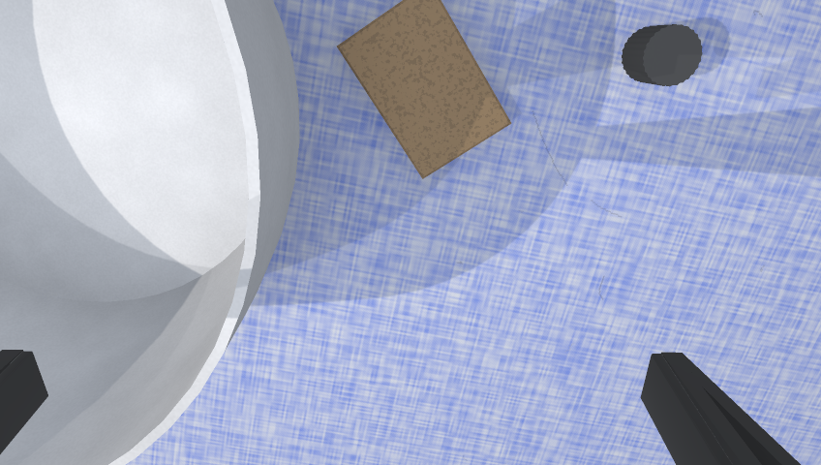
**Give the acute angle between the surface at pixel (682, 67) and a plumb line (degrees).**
90 deg.

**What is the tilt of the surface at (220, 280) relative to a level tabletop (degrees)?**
76 deg.

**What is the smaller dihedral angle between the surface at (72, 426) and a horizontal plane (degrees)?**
87 deg.

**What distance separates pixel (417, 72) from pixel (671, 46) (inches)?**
3 inches.

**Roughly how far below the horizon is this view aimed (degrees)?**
71 deg.

